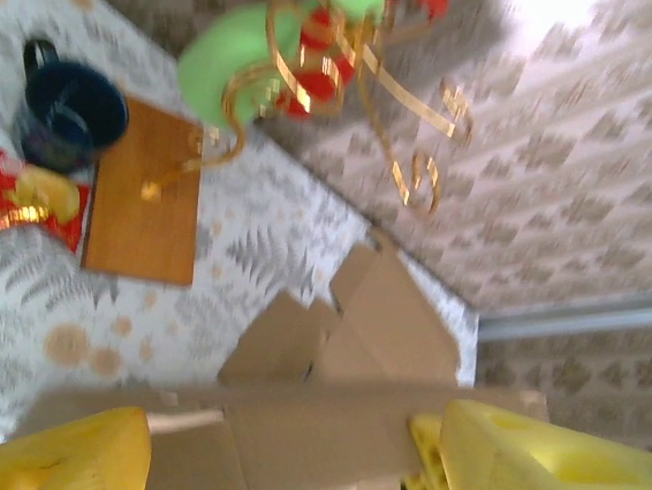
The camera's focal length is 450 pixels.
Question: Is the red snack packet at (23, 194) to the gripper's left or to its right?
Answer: Should be left.

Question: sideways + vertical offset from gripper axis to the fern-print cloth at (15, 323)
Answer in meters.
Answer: Move 0.251 meters to the left and 0.157 meters down.

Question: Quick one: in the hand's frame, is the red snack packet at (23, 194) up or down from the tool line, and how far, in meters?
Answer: It's 0.052 meters down in the gripper's frame.

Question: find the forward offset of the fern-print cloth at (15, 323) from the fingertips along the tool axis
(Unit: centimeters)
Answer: 27.1 centimeters more.

